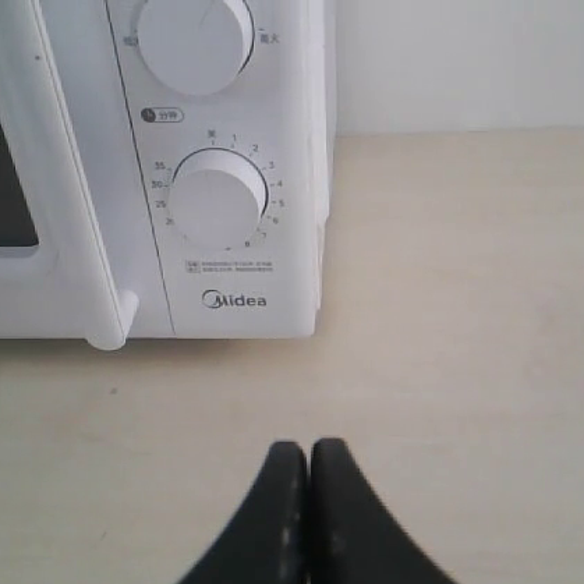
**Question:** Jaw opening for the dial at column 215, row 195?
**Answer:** 0.043 m.

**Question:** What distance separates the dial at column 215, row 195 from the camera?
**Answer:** 0.318 m.

